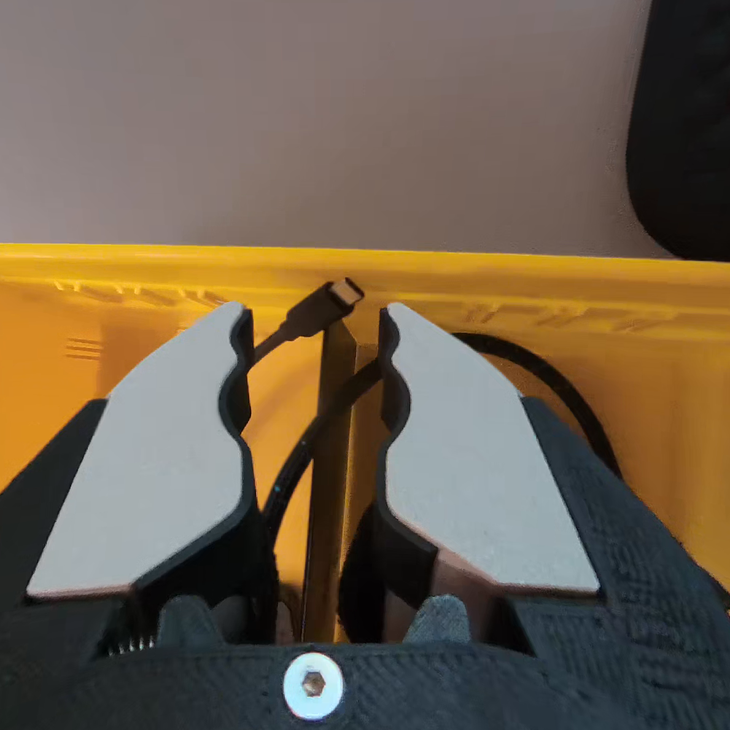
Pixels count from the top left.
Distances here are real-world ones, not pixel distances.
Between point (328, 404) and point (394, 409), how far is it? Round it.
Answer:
about 2 inches
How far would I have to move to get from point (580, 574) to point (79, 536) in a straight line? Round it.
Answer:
about 3 inches
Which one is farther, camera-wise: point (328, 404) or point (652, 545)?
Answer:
point (328, 404)
